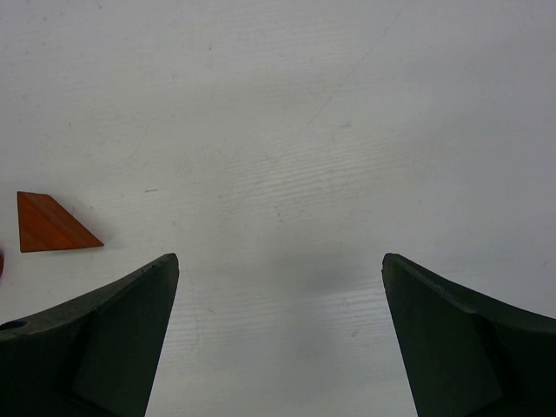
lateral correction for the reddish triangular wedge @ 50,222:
Left: 15.6 centimeters.
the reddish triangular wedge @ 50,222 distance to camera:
22.7 centimeters.
